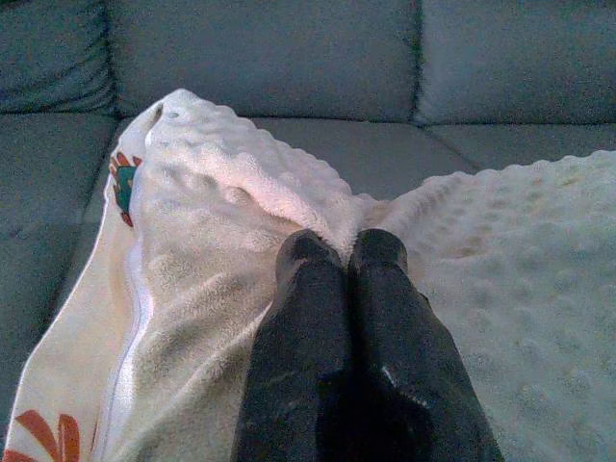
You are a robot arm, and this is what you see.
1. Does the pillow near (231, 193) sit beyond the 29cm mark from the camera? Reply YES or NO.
NO.
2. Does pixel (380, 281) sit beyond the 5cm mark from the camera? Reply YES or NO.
YES.
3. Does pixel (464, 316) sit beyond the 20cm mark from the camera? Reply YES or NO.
NO.
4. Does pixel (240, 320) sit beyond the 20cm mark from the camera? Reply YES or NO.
NO.
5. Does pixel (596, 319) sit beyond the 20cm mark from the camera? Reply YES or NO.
NO.
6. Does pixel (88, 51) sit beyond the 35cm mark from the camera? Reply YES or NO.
YES.
